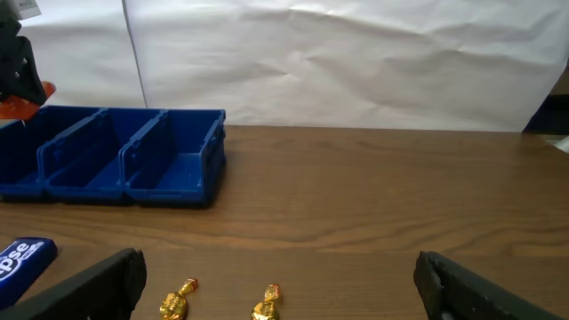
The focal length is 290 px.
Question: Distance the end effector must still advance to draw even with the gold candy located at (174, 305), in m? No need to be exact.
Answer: roughly 0.09 meters

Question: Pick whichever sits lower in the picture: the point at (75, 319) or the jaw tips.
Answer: the point at (75, 319)

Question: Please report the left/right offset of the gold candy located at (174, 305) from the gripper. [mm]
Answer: 97 millimeters left

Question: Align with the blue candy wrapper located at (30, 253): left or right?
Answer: left

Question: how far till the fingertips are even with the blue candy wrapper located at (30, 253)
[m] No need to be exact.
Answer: roughly 0.13 meters

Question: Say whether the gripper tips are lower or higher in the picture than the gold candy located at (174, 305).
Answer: higher

